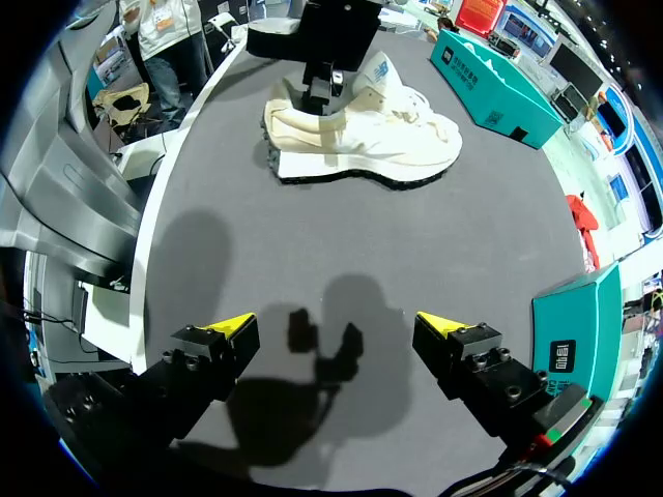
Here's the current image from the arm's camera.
how far away is point (198, 360) from point (174, 143)
Answer in centimetres. Roughly is fine. Spell it out. Forty-four centimetres.
how far away is point (413, 382) from point (337, 421)
Answer in centimetres. Roughly is fine. Spell it out. Ten centimetres.
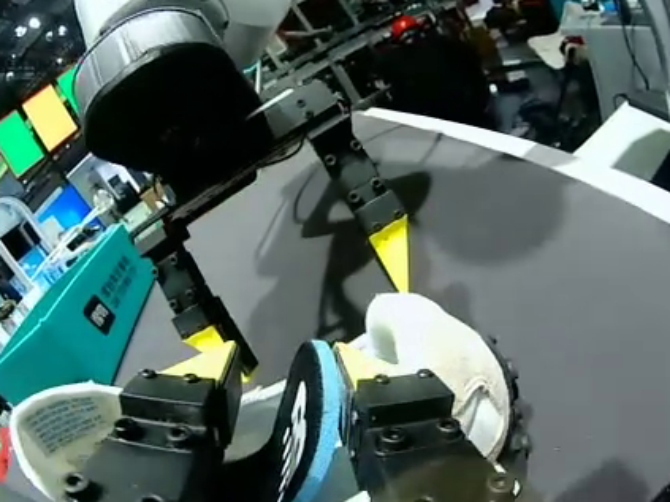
how far away is point (266, 349) from point (257, 251)
Answer in centimetres. Roughly is fine. Spell it out. Twenty-two centimetres.
how far away is point (433, 198) from point (119, 132)
Answer in centimetres. Roughly is fine. Spell it out. Thirty-three centimetres.
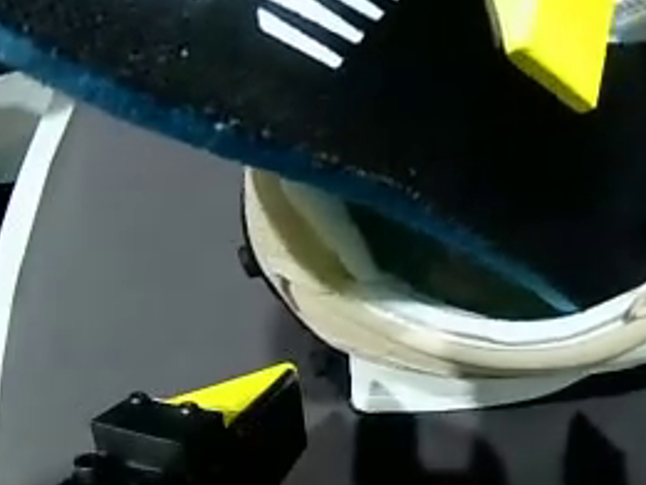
how far away is point (392, 414) from point (169, 310)
Answer in centimetres. Roughly is fine. Spell it out. Eleven centimetres.
how far away is point (271, 389) from point (320, 463)
Answer in centimetres. Roughly is fine. Spell it out. Ten centimetres.
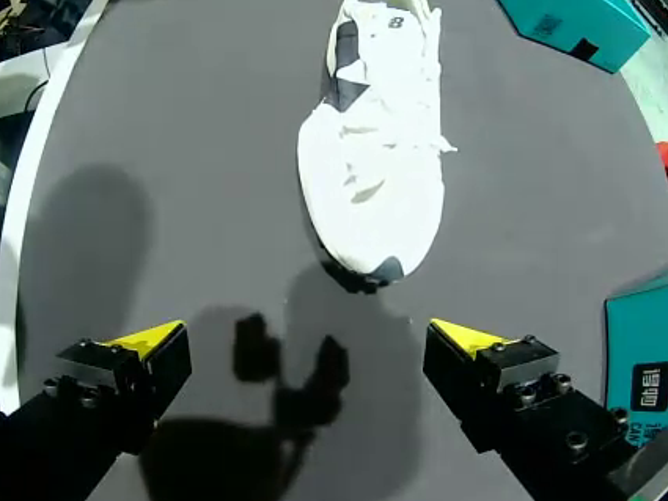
how far away is point (82, 189) from point (365, 336)
Answer in centimetres. Roughly is fine. Spell it out. Twenty-eight centimetres.
how far away is point (392, 106) from point (162, 478)
Answer in centimetres. Roughly is fine. Spell it out. Thirty-four centimetres.
